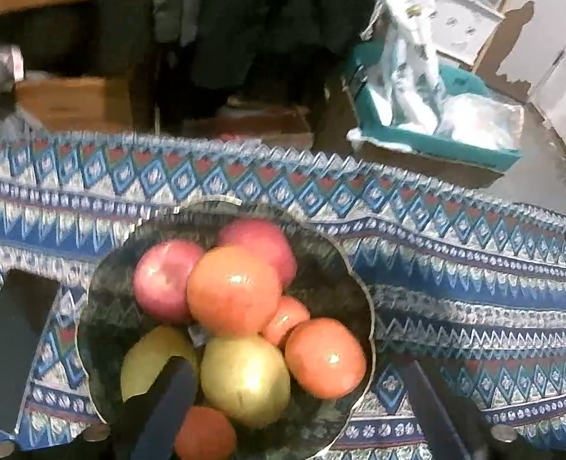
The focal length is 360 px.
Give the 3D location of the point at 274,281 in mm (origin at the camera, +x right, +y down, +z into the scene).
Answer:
(-6, 36, 246)

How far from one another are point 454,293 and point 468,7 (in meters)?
0.662

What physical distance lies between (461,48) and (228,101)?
592 millimetres

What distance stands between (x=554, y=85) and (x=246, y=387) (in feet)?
7.004

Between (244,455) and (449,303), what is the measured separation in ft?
0.891

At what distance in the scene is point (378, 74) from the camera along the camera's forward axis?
0.608 m

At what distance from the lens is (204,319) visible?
0.232m

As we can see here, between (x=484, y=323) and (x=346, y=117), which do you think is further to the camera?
(x=346, y=117)

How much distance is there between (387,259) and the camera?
351mm

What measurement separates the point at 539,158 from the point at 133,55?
1664 mm

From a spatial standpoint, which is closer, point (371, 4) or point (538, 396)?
point (538, 396)

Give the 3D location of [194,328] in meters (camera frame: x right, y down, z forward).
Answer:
(-0.080, 0.087, 0.303)

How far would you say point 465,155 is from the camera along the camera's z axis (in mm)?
586

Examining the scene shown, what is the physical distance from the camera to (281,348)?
273 millimetres

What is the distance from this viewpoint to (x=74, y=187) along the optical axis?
1.137ft

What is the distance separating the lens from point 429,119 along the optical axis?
60.6 cm

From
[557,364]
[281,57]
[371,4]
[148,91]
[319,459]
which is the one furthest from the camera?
[148,91]

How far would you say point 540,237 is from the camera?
17.98 inches

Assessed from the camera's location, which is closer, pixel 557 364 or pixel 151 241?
pixel 151 241

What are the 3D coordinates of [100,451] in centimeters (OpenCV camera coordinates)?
(-4.4, 5.0, 6.4)

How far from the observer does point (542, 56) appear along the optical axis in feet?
4.443

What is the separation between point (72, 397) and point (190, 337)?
0.127m

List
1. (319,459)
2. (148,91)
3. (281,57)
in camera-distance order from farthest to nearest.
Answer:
(148,91)
(281,57)
(319,459)
